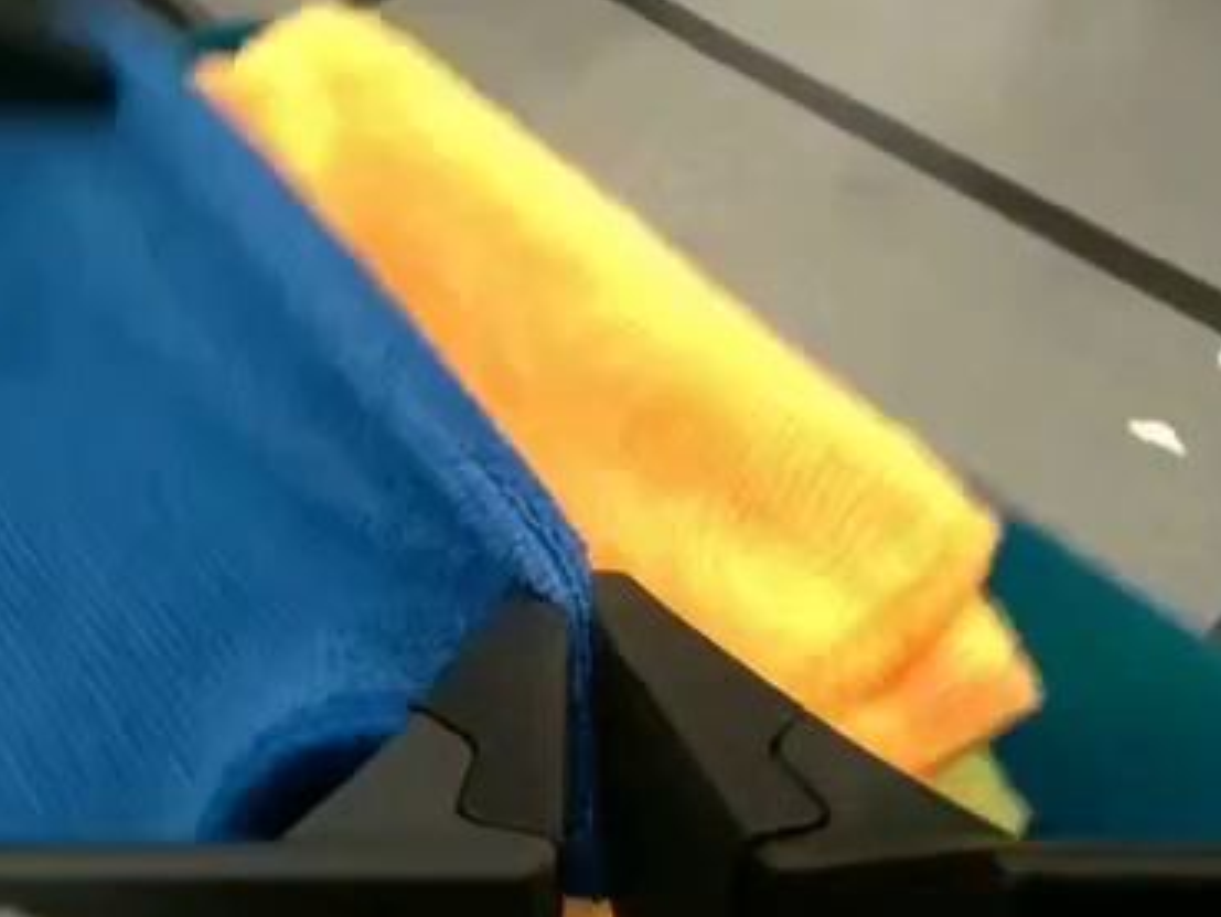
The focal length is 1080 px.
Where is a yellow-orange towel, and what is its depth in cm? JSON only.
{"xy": [660, 402], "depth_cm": 13.2}
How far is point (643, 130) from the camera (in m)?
1.699
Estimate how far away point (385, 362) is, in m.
0.124
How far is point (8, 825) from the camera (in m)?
0.122
